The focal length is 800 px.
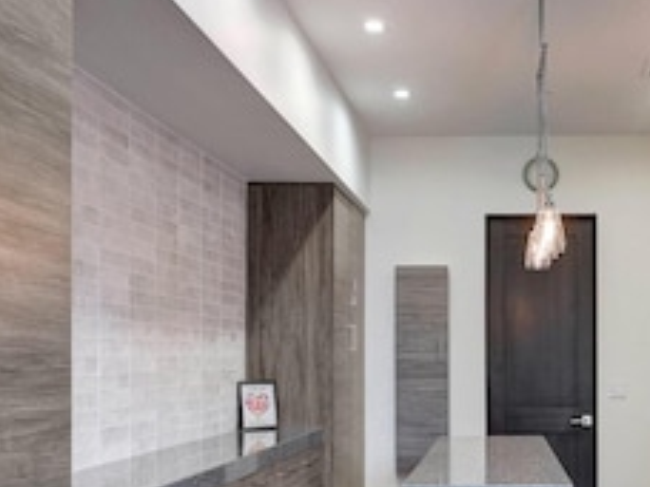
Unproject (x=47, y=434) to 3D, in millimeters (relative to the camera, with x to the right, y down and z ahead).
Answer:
(-585, 432, 1906)

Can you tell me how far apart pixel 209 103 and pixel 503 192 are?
105 inches

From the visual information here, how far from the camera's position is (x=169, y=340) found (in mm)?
3943

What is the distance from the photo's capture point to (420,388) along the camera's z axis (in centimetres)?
556

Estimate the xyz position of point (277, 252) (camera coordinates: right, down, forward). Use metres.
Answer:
(-0.23, 0.07, 4.90)

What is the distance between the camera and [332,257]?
15.9 feet

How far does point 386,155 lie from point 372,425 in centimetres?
194

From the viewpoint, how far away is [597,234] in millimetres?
5463

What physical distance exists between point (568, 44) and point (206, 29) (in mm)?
1906

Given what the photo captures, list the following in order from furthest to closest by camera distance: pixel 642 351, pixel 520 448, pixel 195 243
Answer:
pixel 642 351 → pixel 195 243 → pixel 520 448

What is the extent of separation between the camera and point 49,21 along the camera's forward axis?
2.06 m

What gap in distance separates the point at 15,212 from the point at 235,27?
4.81 feet

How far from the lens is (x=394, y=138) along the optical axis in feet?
19.4

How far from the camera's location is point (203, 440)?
13.7ft

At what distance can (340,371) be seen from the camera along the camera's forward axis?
489 cm

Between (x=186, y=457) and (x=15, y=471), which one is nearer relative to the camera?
(x=15, y=471)

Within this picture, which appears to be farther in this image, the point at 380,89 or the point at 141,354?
the point at 380,89

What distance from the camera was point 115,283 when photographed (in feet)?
11.4

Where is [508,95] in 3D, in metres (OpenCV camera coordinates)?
(1.11, -0.87, 4.79)

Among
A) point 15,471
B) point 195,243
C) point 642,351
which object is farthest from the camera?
point 642,351

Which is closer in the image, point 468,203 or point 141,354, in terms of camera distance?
point 141,354

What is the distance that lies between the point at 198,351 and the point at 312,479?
3.14 ft

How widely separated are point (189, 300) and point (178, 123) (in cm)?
84
